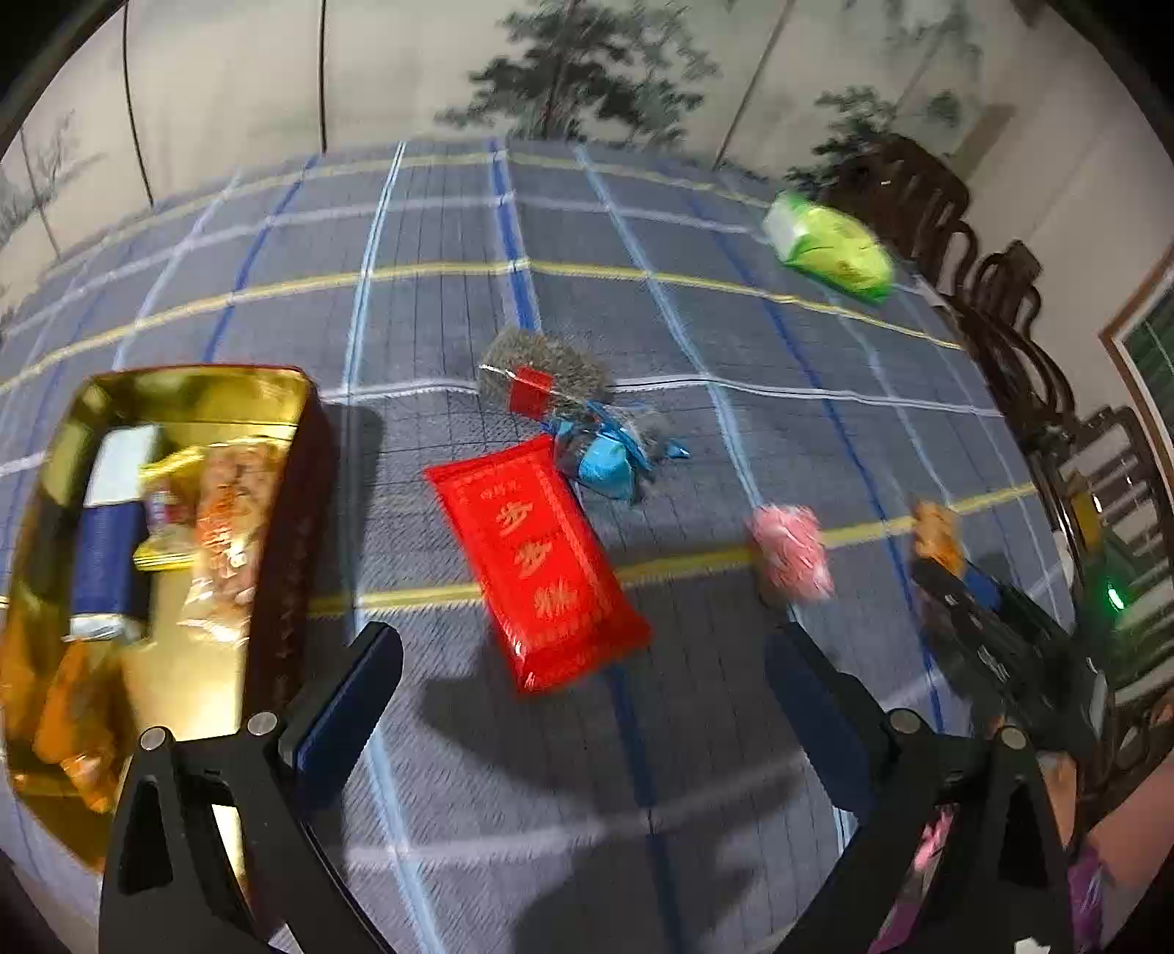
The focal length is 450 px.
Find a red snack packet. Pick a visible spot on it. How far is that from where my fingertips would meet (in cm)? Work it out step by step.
Where the fingertips would meet: at (583, 616), depth ≈ 13.1 cm
Red snack packet: at (564, 617), depth ≈ 17.6 cm
Ahead = object depth − fingertip depth = 17.6 − 13.1 = 4.5 cm
Right of the fingertips ≈ -0.8 cm
Down from the fingertips ≈ 1.3 cm
Distance = √(ahead² + right² + down²) = √(4.5² + (-0.8)² + 1.3²) = 4.8 cm
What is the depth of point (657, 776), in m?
0.164
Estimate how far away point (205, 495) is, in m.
0.149
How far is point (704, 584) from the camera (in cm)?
20.9
